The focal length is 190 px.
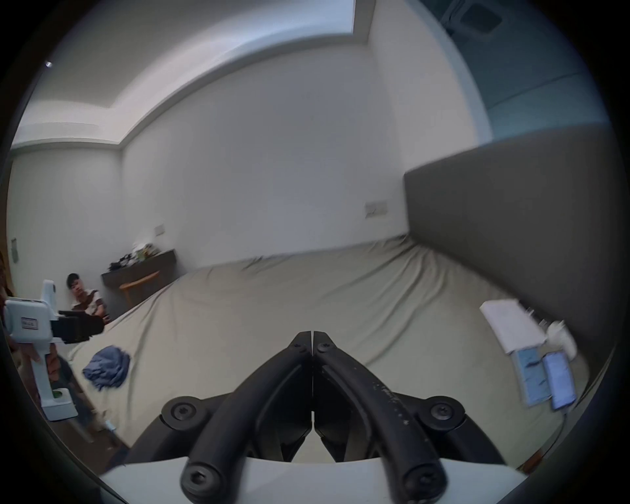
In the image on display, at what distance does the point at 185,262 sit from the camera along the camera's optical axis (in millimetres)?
1660

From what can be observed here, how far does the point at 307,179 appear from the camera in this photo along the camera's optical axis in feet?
4.513

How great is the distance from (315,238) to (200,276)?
1015 millimetres

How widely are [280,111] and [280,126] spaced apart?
0.151 m

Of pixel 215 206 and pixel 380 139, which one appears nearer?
pixel 380 139

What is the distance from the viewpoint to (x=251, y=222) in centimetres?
150.0

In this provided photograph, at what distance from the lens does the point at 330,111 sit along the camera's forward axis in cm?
120.8

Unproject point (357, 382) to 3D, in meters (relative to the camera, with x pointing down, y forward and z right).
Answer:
(0.050, 0.059, 0.016)

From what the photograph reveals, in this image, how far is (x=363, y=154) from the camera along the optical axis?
1.286 metres

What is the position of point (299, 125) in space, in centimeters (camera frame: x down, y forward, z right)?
(-101.0, 126.3, -12.8)

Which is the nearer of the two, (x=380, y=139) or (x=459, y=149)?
(x=459, y=149)

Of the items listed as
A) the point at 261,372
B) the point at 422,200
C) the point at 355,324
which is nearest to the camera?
the point at 261,372

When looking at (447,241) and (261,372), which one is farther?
(447,241)

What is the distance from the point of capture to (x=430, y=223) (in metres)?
0.968

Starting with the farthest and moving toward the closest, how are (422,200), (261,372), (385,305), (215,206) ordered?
(215,206) → (422,200) → (385,305) → (261,372)

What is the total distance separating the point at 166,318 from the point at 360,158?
1625 millimetres

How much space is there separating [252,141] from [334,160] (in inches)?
28.06

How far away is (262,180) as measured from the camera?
1.404 m

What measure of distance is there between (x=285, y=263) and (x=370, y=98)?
1.499 metres

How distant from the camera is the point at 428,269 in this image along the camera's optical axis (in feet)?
2.483

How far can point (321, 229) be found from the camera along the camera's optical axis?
1.468 m

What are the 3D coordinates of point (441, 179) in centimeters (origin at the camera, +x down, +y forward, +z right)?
(-36.3, 74.4, 62.9)

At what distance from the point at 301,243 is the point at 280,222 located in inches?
9.46
